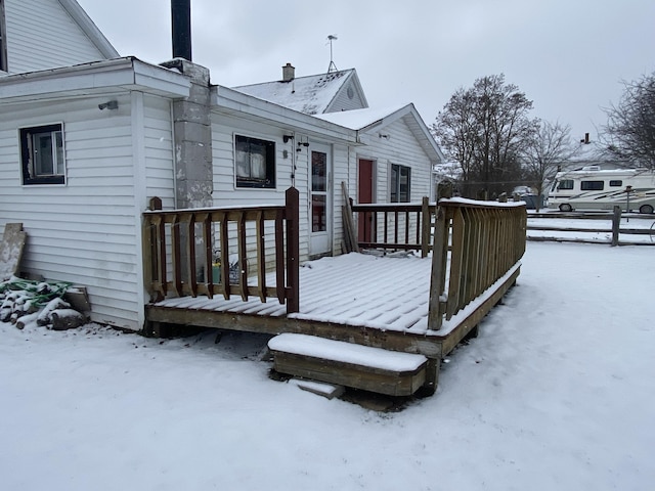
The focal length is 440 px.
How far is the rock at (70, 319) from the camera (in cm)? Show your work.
Endpoints: (49, 320), (86, 318)
Actual size ≈ 38.1 cm
Size in pixels = √((86 - 49)² + (320 - 318)²) = 37 px
Depth = focal length · actual size / size in pixels = 440 · 38.1 / 37 = 453.1 cm
